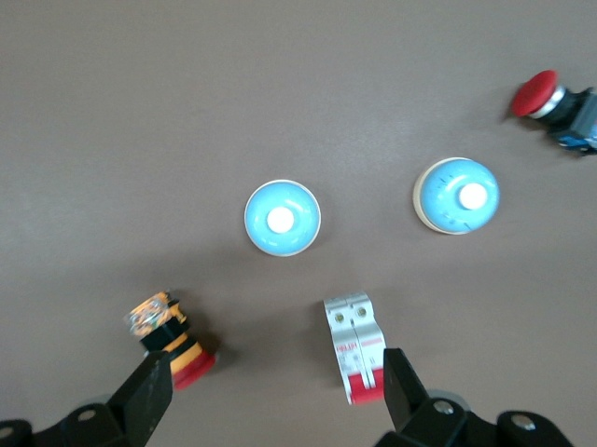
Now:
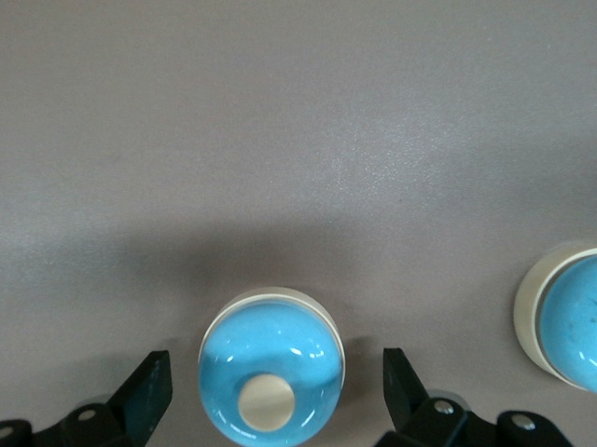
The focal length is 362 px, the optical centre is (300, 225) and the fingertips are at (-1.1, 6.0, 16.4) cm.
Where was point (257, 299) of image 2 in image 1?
[276, 182]
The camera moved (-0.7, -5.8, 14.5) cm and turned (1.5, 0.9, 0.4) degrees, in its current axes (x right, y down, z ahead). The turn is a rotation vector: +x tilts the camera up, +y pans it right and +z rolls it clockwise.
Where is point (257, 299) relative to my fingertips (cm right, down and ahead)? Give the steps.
In image 1: (276, 182)
Lens distortion: small
With the camera's turn undone = (276, 182) rotated by (-1.5, -0.9, -0.4) degrees = (270, 192)
Parallax in y = 192 - 299 = -107 px
Pixels from centre = 192 - 225 = -33 px
Depth = (focal length · move down - pixels from centre · move ahead) / parallax = (362 · (-5.8) - (-33) · 14.5) / (-107) = (-2099.6 - (-478.5)) / (-107) = -1621.1 / (-107) = 15.2 cm
Right of the camera = (x - centre x) · depth / focal length = (257 - 300) · 15.2 / 362 = -1.8 cm
Down from the camera = (y - centre y) · depth / focal length = (299 - 225) · 15.2 / 362 = 3.1 cm
From the fingertips = (right, down, depth) - fingertips = (-1.8, 3.1, 15.2) - (-1.1, 6.0, 16.4) = (-0.7, -2.9, -1.2) cm
If I closed now, would that point be between the fingertips? no
